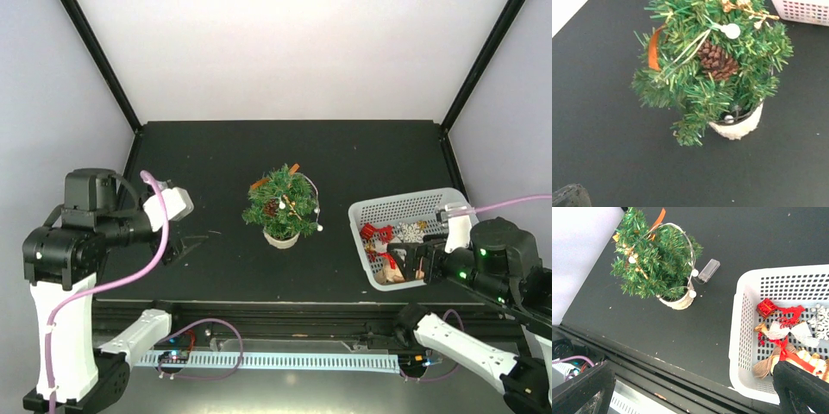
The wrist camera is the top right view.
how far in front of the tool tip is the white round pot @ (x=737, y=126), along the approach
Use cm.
31.0 cm
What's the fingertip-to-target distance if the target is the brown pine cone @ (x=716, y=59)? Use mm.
235 mm
